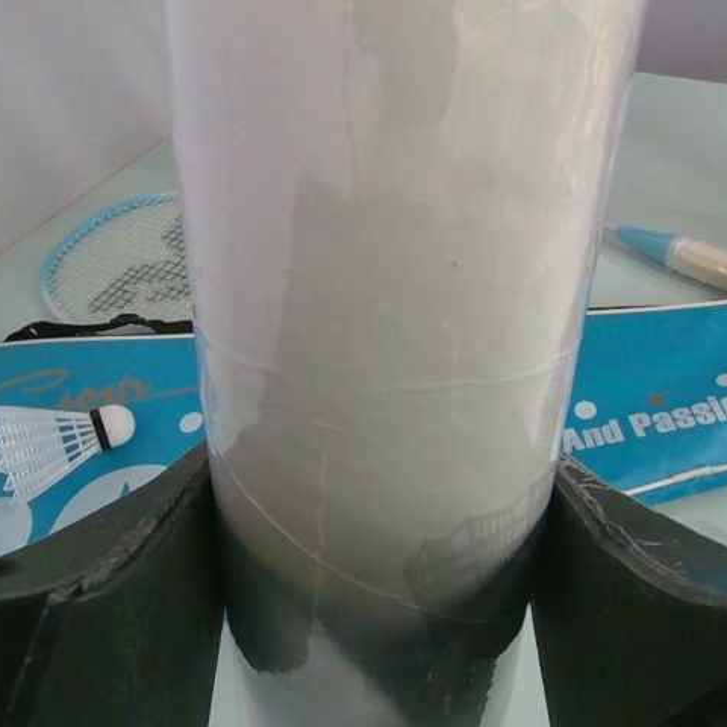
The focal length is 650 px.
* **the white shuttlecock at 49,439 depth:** 383 millimeters
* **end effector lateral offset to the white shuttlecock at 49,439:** 202 millimeters to the left
